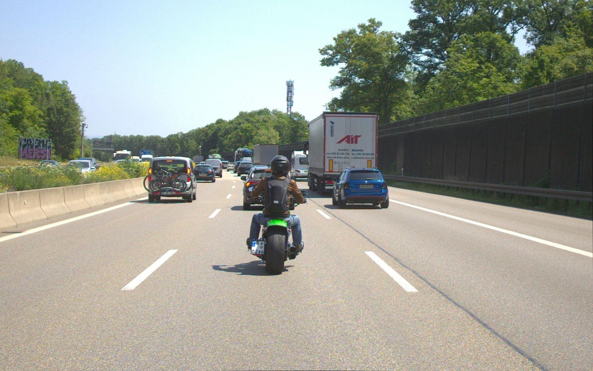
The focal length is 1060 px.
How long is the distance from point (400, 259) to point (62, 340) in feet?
29.5

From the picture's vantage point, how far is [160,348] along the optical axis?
867cm

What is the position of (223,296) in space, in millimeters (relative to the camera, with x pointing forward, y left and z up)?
(12210, 822, -1318)

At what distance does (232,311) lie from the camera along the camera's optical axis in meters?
11.0

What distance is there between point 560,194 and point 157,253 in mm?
23127

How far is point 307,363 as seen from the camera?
8061 millimetres

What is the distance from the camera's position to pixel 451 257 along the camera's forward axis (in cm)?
1793

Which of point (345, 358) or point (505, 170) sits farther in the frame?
point (505, 170)

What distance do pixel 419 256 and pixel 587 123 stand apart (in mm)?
23459

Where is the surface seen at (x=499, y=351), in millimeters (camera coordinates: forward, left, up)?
(8705, -1684, -1390)

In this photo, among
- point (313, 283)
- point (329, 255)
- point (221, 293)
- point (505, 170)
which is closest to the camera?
point (221, 293)

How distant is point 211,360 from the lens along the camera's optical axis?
8240 mm

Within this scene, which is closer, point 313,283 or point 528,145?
point 313,283

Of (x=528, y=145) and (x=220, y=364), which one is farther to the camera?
(x=528, y=145)

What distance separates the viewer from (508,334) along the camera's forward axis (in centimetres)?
967

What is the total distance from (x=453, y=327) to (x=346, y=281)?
4.03 meters

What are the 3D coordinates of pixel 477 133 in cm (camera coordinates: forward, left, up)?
(5967, -1031, 271)

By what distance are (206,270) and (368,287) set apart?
2930 mm

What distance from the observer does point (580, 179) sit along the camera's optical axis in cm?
3992

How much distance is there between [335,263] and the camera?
16514mm

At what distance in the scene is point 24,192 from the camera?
25.7 metres

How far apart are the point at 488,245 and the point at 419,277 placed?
18.8 feet

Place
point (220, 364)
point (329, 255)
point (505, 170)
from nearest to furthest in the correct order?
1. point (220, 364)
2. point (329, 255)
3. point (505, 170)
